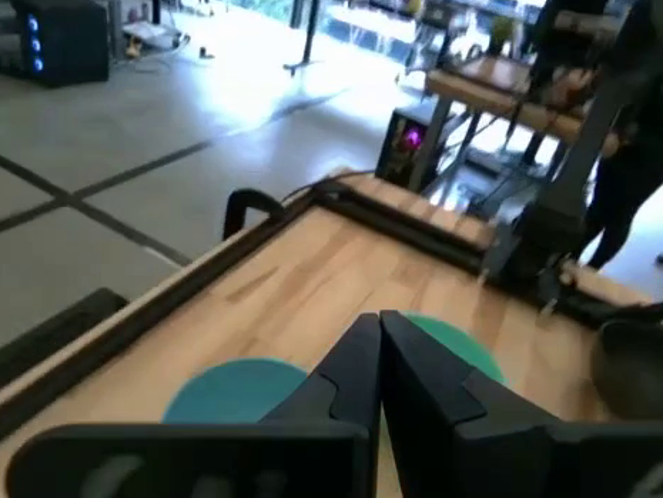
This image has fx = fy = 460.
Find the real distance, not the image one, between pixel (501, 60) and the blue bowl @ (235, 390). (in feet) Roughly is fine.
9 ft
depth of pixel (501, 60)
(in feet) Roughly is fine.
8 ft
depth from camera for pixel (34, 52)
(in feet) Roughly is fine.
10 ft
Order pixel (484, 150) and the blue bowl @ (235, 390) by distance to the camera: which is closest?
the blue bowl @ (235, 390)
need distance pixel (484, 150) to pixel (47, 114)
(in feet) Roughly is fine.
9 ft
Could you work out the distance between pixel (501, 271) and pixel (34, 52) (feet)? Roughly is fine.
11 ft
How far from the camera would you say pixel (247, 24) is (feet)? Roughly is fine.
18 ft
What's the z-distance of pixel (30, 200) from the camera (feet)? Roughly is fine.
7 ft
